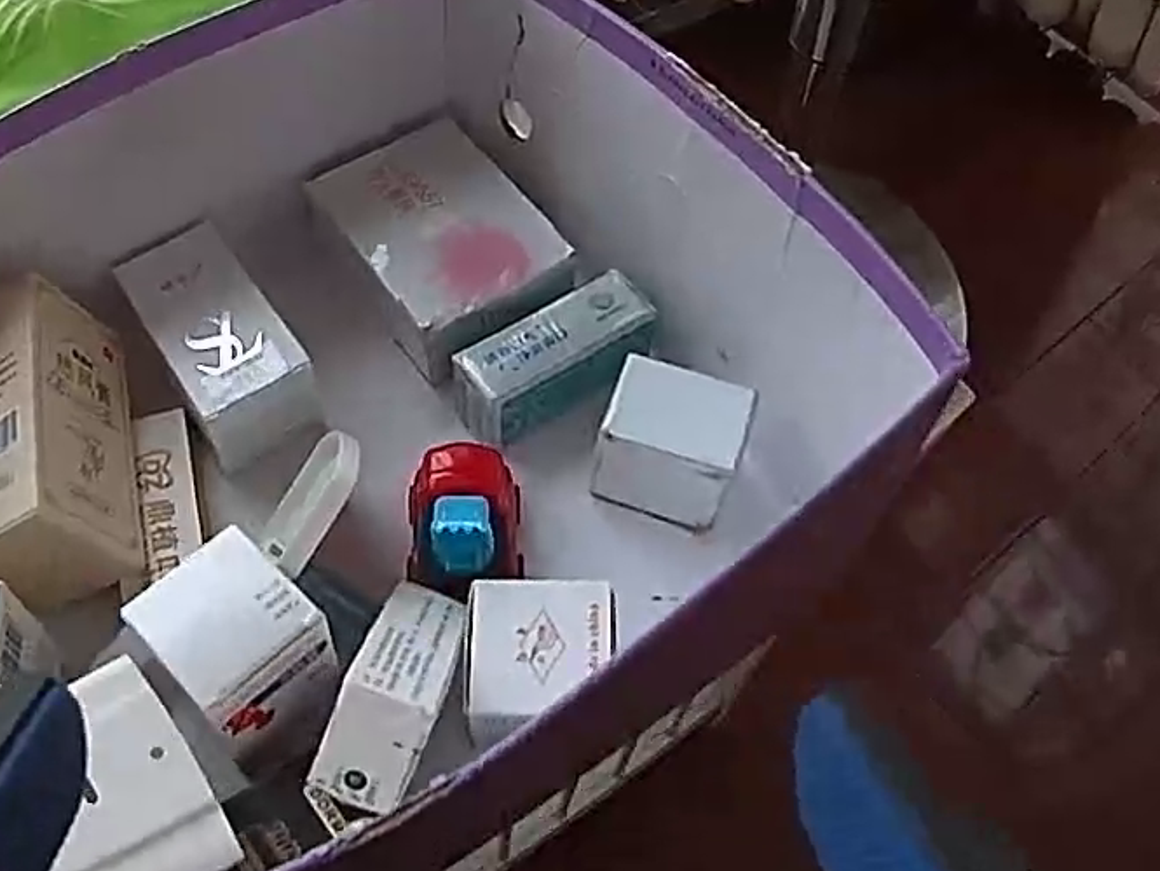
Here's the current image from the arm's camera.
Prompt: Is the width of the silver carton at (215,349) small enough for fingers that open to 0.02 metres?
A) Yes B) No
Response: B)

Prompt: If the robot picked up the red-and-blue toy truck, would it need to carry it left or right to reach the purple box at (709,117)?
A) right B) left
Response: A)

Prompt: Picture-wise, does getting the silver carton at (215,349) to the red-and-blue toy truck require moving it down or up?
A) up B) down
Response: B)

